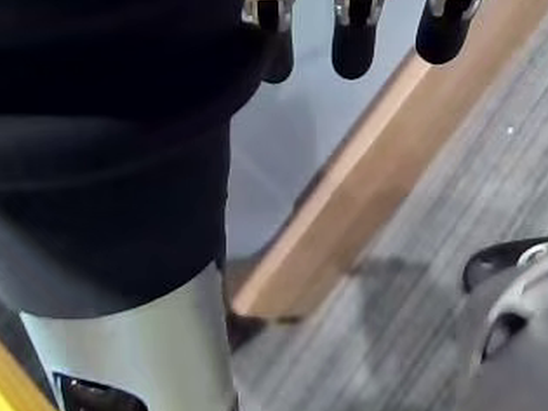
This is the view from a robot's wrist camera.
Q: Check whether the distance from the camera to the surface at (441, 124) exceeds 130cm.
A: No
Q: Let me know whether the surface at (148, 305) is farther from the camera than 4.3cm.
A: Yes
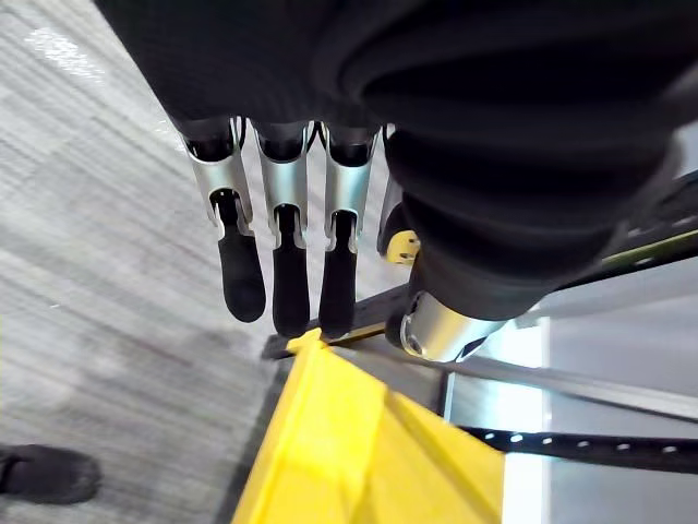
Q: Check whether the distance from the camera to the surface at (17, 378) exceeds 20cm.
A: Yes
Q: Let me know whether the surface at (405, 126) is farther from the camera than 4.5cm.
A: Yes
